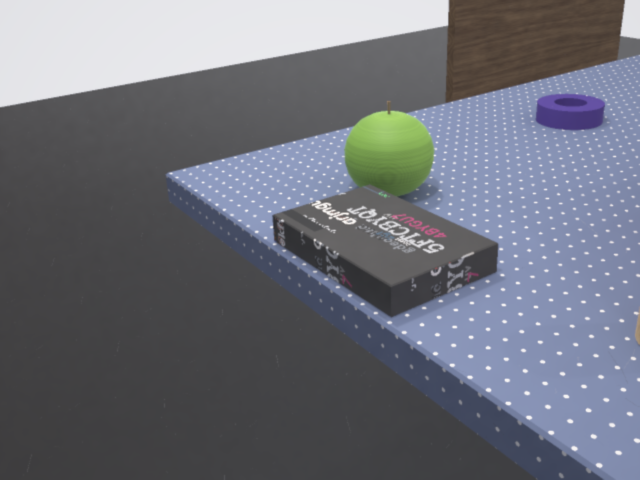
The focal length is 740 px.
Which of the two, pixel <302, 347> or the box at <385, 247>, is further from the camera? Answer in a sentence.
Seen from the camera, of pixel <302, 347> and the box at <385, 247> the further one is pixel <302, 347>.
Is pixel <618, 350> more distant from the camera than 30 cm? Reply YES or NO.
YES
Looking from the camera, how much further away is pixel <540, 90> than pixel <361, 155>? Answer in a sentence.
From the camera, pixel <540, 90> is more distant than pixel <361, 155> by 30 cm.
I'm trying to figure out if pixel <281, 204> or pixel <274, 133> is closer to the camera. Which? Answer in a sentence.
Between pixel <281, 204> and pixel <274, 133>, the one that comes first in depth is pixel <281, 204>.
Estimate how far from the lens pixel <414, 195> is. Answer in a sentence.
The range from the camera to pixel <414, 195> is 60 cm.
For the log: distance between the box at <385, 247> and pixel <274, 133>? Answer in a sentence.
The segment joining the box at <385, 247> and pixel <274, 133> has a length of 334 cm.
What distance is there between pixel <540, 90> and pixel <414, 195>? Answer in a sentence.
The distance separating pixel <540, 90> and pixel <414, 195> is roughly 35 cm.
